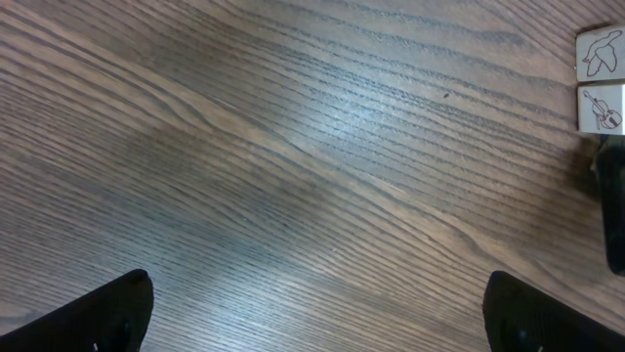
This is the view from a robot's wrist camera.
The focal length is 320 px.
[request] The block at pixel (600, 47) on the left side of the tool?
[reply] No
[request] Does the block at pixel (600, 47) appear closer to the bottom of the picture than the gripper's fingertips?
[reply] No
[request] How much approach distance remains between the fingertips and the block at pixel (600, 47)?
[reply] 0.131 m
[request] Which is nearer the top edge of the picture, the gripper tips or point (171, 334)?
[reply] The gripper tips
